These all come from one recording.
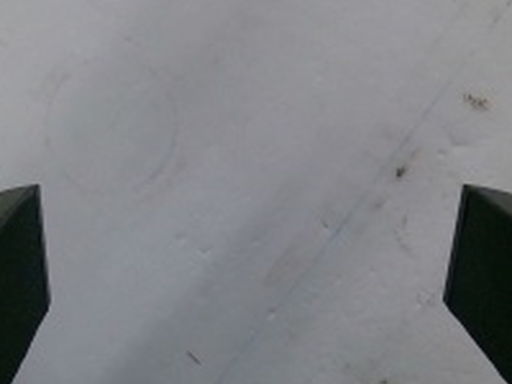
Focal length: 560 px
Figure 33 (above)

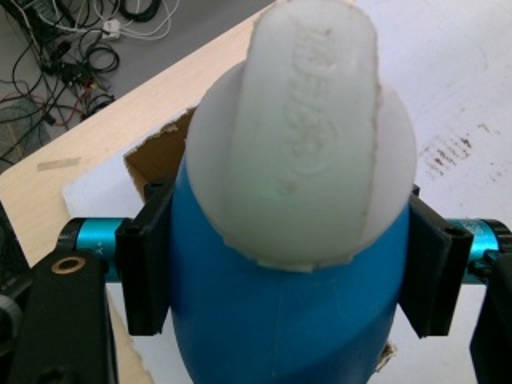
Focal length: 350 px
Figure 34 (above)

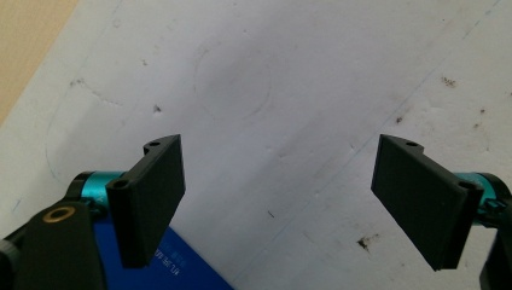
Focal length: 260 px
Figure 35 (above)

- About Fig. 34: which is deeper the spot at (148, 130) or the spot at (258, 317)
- the spot at (148, 130)
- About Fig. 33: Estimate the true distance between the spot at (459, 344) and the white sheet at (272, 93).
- about 10.1 cm
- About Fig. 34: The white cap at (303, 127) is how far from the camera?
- about 5.9 cm
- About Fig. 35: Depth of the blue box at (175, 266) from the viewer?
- about 17.4 cm
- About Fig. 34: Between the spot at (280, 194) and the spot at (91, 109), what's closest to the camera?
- the spot at (280, 194)
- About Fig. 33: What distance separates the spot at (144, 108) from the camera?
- about 19.5 cm
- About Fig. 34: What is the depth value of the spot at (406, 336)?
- about 38.7 cm
